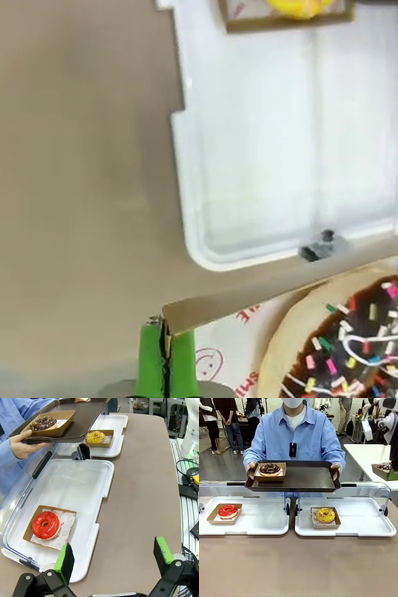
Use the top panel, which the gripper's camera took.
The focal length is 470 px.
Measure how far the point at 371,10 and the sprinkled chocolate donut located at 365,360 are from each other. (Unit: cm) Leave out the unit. 41.7
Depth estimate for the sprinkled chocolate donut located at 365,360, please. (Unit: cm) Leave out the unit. 17.9
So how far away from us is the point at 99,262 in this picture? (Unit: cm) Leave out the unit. 49.7
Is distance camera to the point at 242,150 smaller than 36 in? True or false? true
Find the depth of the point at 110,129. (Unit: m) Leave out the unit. 0.452
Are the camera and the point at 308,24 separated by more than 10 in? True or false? true
